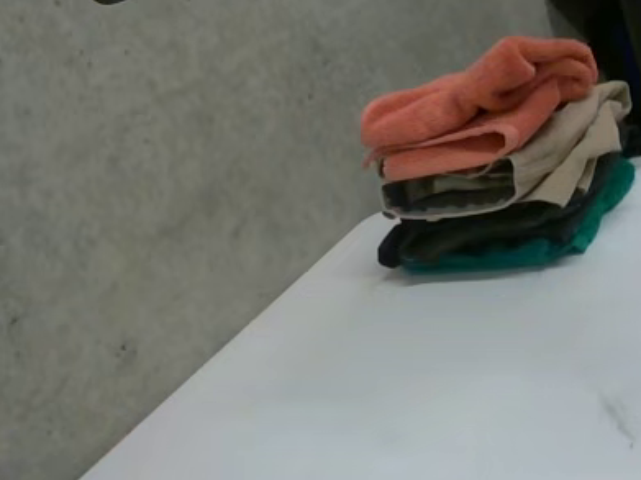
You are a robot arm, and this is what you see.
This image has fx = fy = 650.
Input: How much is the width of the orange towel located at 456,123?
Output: Approx. 8.7 centimeters
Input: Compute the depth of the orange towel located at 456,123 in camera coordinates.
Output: Approx. 58.8 centimeters
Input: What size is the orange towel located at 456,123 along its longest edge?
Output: Approx. 24.6 centimeters
